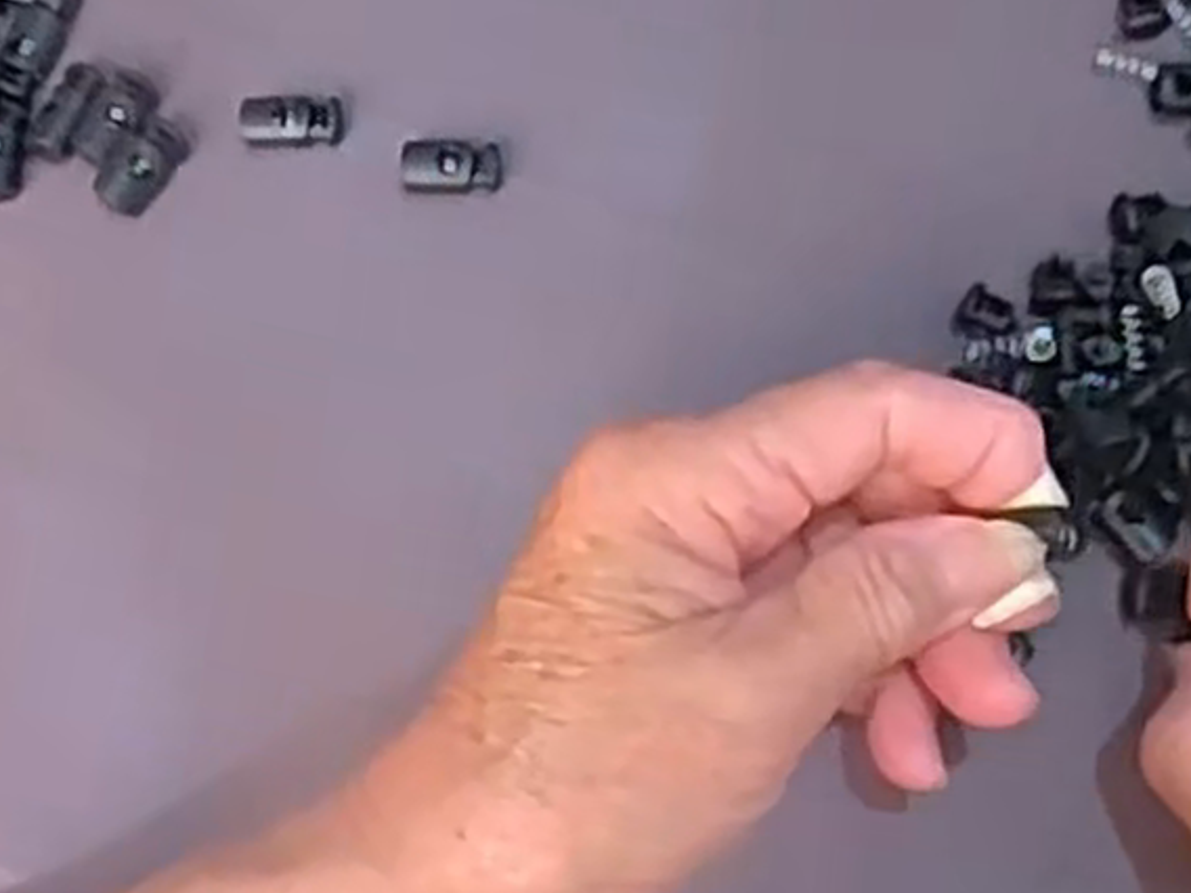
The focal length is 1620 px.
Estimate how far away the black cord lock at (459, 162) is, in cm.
33.7
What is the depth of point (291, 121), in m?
0.337
